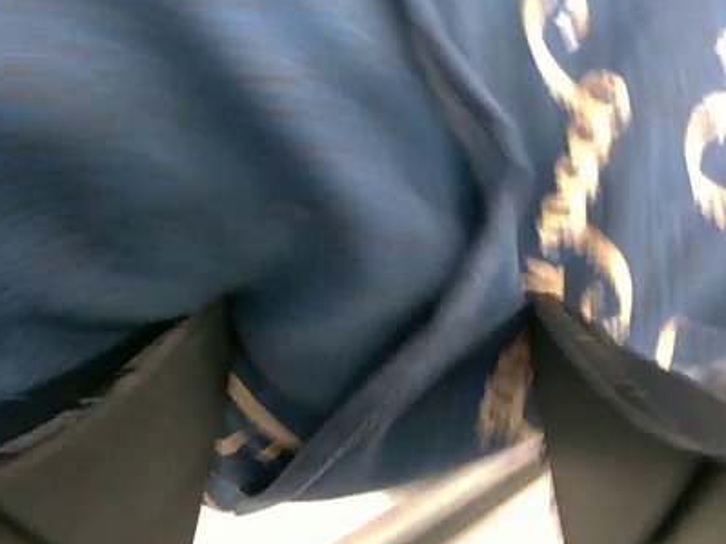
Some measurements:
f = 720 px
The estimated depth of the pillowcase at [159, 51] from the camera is 9 centimetres.
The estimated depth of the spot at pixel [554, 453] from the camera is 13 centimetres.
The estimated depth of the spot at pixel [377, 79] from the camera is 10 centimetres.
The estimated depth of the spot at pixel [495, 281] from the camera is 12 centimetres.
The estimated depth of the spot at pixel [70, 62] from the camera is 8 centimetres.
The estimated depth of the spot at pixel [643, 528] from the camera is 8 centimetres.
